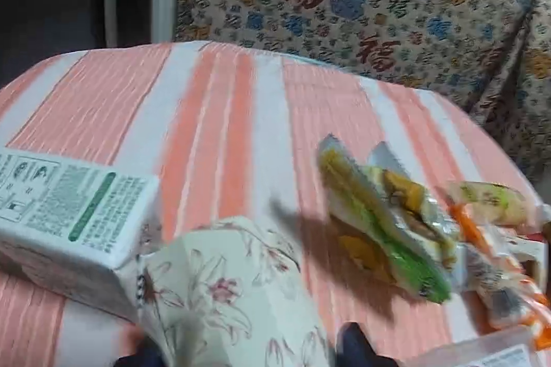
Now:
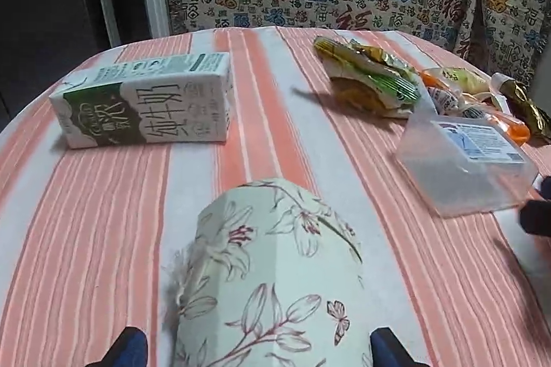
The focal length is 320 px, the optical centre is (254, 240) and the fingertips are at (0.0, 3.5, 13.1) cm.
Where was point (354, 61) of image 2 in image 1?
[375, 213]
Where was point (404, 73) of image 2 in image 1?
[442, 243]
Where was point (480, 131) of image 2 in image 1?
[508, 365]
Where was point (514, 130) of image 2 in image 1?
[546, 331]
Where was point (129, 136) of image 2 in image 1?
[13, 271]
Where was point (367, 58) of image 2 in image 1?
[397, 211]
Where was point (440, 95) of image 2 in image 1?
[474, 262]
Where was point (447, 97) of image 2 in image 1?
[482, 265]
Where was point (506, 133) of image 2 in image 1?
[535, 340]
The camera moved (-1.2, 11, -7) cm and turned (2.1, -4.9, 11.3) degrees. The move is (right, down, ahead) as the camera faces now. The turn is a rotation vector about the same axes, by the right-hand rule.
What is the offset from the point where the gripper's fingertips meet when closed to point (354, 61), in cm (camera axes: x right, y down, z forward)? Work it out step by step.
Same point in image 1: (375, 213)
Lens distortion: too large to triangulate
Estimated depth ≈ 19.4 cm
Right of the camera ≈ 7.2 cm
Down from the camera ≈ -12.8 cm
From the fingertips = (right, down, depth) - fingertips = (7.2, -12.8, 19.4) - (0.0, 3.5, 13.1) = (7.2, -16.3, 6.3) cm
Between the fingers? no
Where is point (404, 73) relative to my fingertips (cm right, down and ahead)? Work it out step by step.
Same point in image 1: (442, 243)
Lens distortion: too large to triangulate
Estimated depth ≈ 19.1 cm
Right of the camera ≈ 11.0 cm
Down from the camera ≈ -12.2 cm
From the fingertips = (right, down, depth) - fingertips = (11.0, -12.2, 19.1) - (0.0, 3.5, 13.1) = (11.0, -15.7, 6.0) cm
Between the fingers? no
